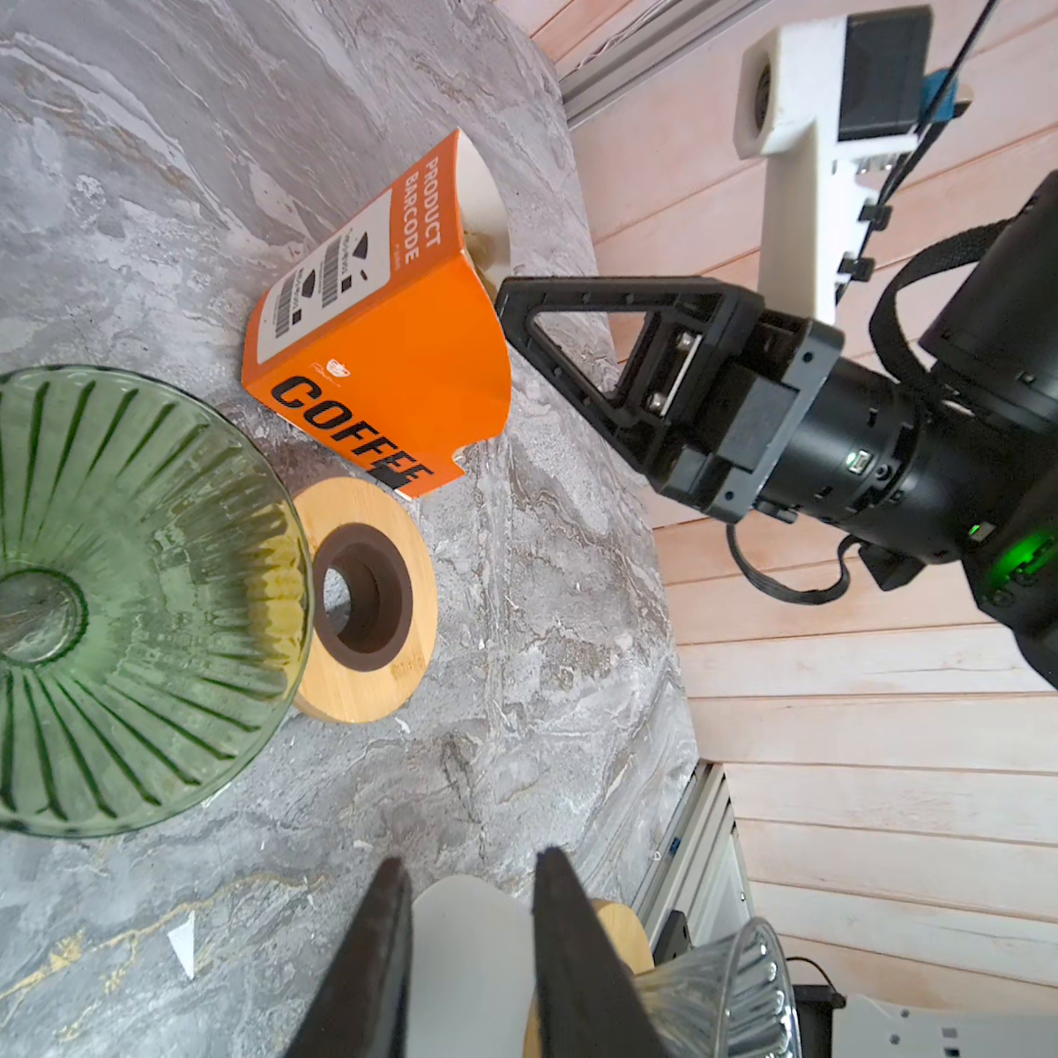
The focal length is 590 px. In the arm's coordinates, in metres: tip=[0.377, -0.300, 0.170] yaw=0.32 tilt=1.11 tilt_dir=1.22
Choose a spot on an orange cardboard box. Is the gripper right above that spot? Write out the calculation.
Orange cardboard box: pixel (375, 346)
Going straight down, the gripper lands at: (73, 823)
Offset right in the image ~ 0.047 m
Offset up in the image ~ 0.155 m
Image right, in the arm's axes = (cos(yaw), sin(yaw)) = (cos(0.32), sin(0.32)) = (0.949, 0.315)
Image up, in the arm's axes = (-sin(yaw), cos(yaw)) = (-0.315, 0.949)
Move = offset right * image right + offset up * image up = 0.047 * (0.949, 0.315) + 0.155 * (-0.315, 0.949) = (-0.004, 0.162) m
Target = tip + move = (0.377, -0.300) + (-0.004, 0.162) = (0.373, -0.138) m
Distance to move = sqrt((-0.004)**2 + 0.162**2) = 0.162 m
Lined up (within 0.02 m)? 0.162 >= 0.02, so no
